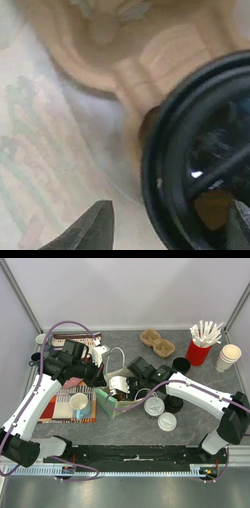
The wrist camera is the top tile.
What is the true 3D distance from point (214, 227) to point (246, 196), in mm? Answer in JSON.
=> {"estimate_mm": 16}
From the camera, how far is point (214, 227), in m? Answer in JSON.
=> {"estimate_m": 0.156}
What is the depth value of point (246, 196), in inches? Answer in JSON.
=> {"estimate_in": 6.0}
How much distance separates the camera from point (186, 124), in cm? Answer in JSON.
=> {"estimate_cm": 14.9}
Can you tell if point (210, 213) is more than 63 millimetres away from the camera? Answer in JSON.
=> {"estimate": true}
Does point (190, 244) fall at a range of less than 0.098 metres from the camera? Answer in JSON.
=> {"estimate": false}
